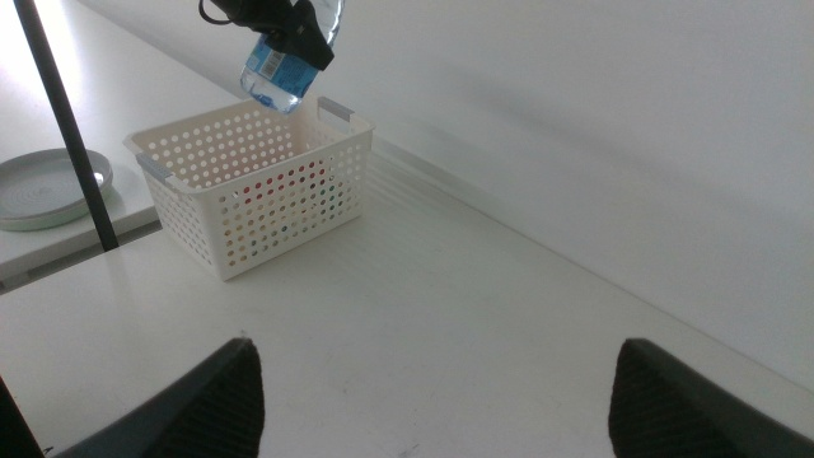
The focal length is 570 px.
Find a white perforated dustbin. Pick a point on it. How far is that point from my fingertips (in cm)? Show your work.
Where the fingertips would meet: at (434, 387), depth ~ 11.9 cm
White perforated dustbin: at (255, 185), depth ~ 66.0 cm
Ahead = object depth - fingertip depth = 66.0 - 11.9 = 54.1 cm
Right of the fingertips ~ -17.2 cm
Down from the fingertips ~ -8.6 cm
Distance = sqrt(ahead**2 + right**2 + down**2) = sqrt(54.1**2 + (-17.2)**2 + (-8.6)**2) = 57.4 cm
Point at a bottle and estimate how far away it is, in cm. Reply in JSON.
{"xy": [280, 76], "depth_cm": 55.2}
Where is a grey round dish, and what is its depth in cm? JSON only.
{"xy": [45, 188], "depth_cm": 82.2}
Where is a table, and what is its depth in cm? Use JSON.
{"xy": [509, 318], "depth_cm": 67.6}
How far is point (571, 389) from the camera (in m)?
0.59
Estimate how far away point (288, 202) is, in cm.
71.8
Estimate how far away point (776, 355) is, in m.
0.62
